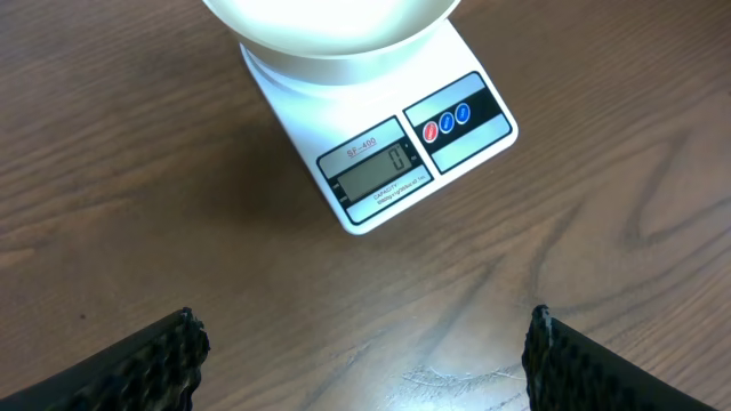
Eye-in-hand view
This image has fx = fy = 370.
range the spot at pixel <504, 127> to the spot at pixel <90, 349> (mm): 330
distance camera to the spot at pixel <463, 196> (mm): 280
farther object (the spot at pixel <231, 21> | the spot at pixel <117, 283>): spot at pixel <117, 283>
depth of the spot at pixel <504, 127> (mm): 277
